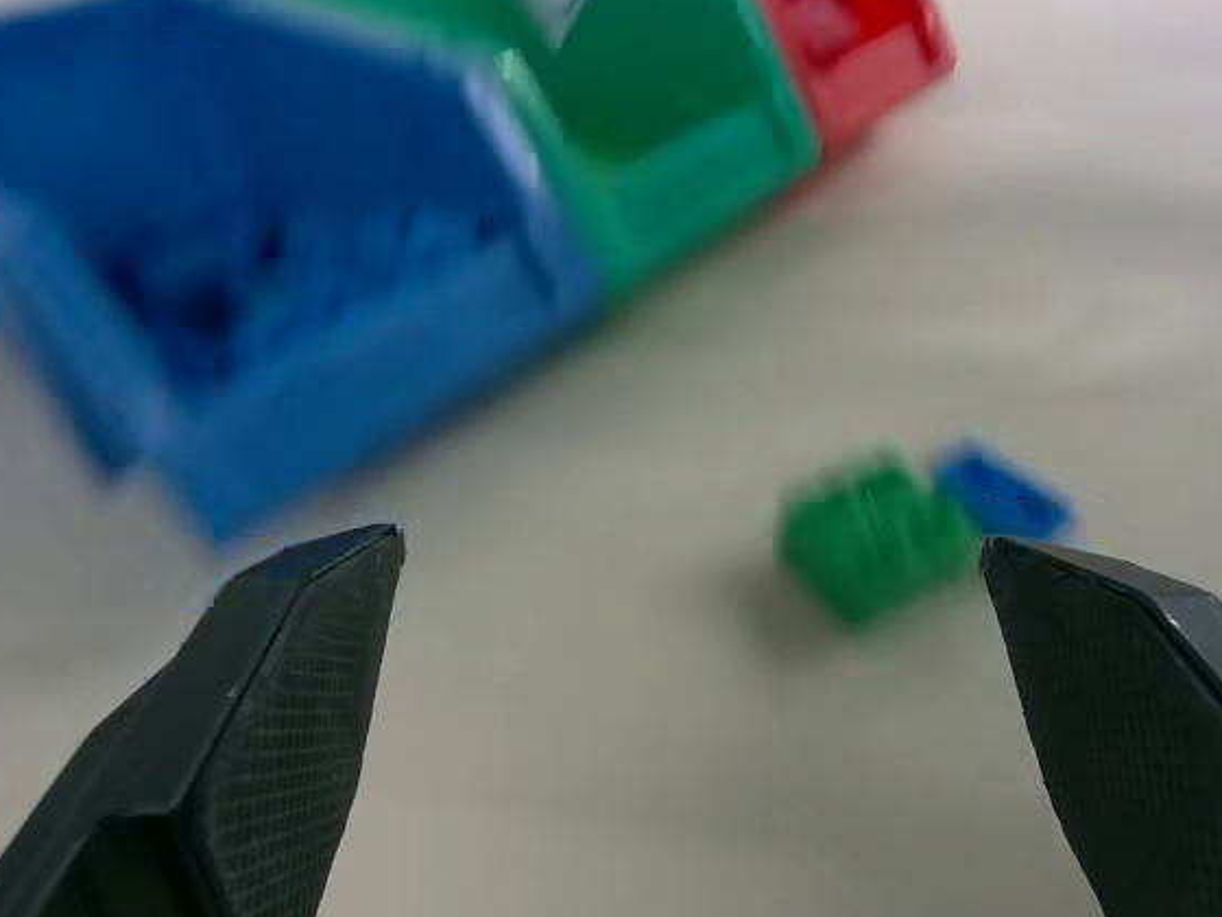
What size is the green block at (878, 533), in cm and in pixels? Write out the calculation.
Actual size ~ 3.8 cm
Opposite edges: (798, 574), (950, 498)
Size in pixels = sqrt((950 - 798)**2 + (574 - 498)**2) = 170 px
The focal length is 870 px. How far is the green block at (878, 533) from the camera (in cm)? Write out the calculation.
Distance from the camera = focal length * actual size / size in pixels = 870 * 3.8 / 170 = 19.4 cm
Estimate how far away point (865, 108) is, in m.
0.314
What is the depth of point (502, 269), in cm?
21.5
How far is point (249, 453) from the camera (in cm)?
17.4
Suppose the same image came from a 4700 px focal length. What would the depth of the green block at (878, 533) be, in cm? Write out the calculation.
Distance from the camera = focal length * actual size / size in pixels = 4700 * 3.8 / 170 = 105.1 cm
